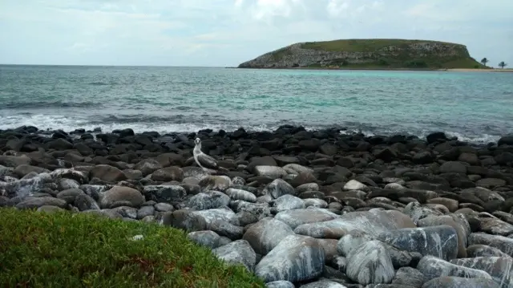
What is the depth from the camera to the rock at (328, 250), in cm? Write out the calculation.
Edge pixels: (327, 238), (327, 263)
Physical size parallel to the image plane ≈ 29.7 cm
Size in pixels = 263 - 238 = 25 px
Focal length ≈ 480 px
Distance = focal length * physical size / size in pixels = 480 * 29.7 / 25 = 570.2 cm
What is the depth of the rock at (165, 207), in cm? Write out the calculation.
Edge pixels: (154, 207), (173, 207)
Physical size parallel to the image plane ≈ 30.2 cm
Size in pixels = 173 - 154 = 19 px
Distance = focal length * physical size / size in pixels = 480 * 30.2 / 19 = 762.9 cm
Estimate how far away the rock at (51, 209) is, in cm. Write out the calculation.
Edge pixels: (36, 209), (63, 209)
Physical size parallel to the image plane ≈ 37.3 cm
Size in pixels = 63 - 36 = 27 px
Distance = focal length * physical size / size in pixels = 480 * 37.3 / 27 = 663.1 cm
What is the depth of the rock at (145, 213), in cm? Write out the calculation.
Edge pixels: (137, 214), (154, 208)
Physical size parallel to the image plane ≈ 27.5 cm
Size in pixels = sqrt((154 - 137)^2 + (214 - 208)^2) = 18 px
Distance = focal length * physical size / size in pixels = 480 * 27.5 / 18 = 733.3 cm
